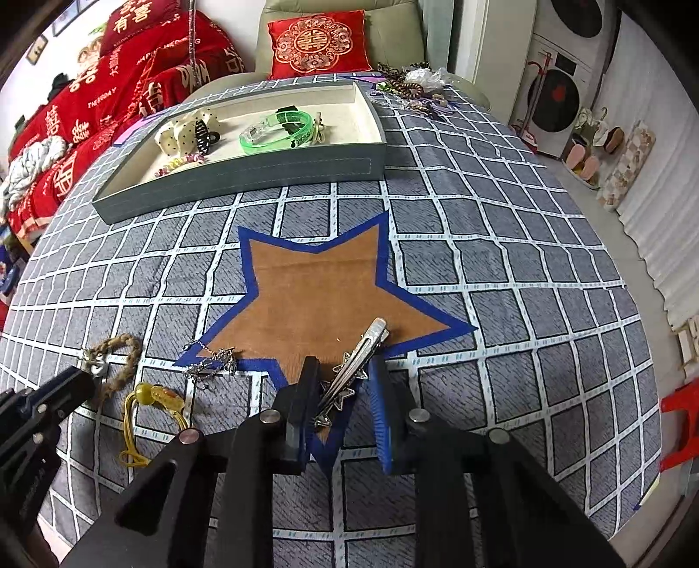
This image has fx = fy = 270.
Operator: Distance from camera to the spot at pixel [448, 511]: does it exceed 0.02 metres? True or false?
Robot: True.
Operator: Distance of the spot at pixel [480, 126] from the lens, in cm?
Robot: 29.1
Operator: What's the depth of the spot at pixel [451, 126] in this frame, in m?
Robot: 0.276
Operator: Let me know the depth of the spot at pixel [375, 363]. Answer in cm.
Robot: 10.9
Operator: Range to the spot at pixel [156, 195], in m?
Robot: 0.184
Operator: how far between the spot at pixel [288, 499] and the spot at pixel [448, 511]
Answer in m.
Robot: 0.089
